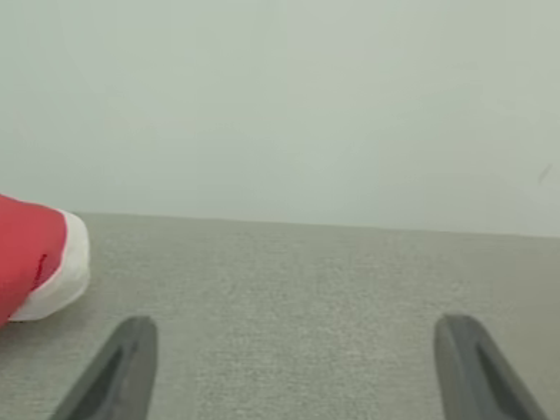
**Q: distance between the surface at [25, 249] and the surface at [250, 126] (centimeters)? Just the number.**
37.1

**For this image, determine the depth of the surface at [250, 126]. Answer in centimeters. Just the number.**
64.9

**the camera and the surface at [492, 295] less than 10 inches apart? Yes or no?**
no

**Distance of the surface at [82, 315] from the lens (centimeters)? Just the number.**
34.8

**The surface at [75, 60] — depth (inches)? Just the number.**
24.8

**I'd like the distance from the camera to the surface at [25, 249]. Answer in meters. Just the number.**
0.299

